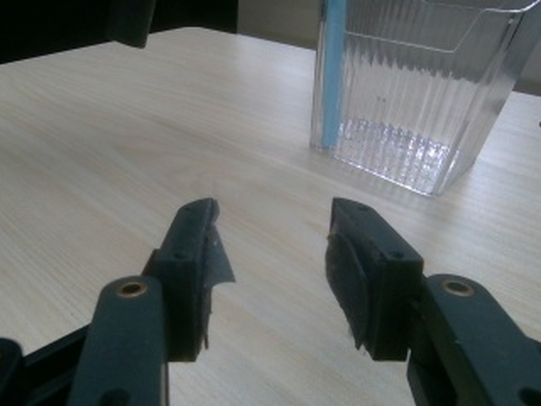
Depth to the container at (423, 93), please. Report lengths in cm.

20.9 centimetres.

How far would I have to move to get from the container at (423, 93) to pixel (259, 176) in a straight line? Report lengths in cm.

10.8 centimetres.

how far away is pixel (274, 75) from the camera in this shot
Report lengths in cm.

42.0 centimetres.

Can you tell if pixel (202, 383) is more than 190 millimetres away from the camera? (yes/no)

No.

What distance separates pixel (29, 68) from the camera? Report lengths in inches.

15.9 inches.

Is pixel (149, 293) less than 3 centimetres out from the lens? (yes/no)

No.

